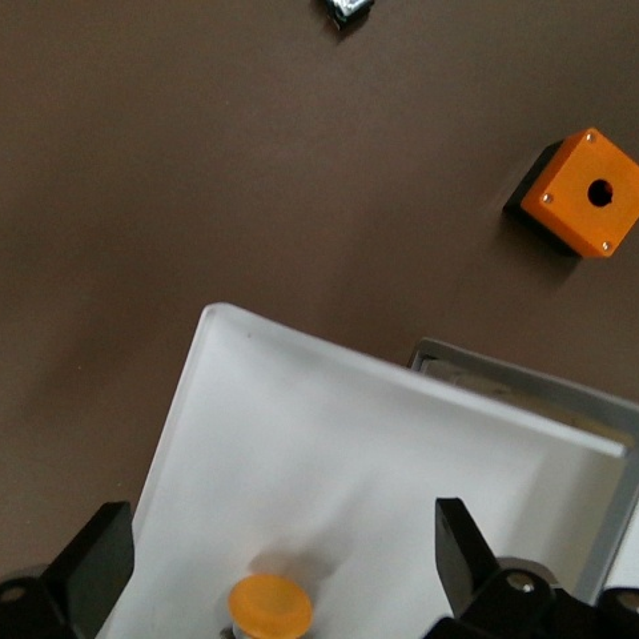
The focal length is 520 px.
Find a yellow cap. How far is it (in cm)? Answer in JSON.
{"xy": [269, 606], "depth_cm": 24.1}
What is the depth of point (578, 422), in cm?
22.9
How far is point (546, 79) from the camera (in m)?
0.455
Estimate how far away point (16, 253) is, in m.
0.427
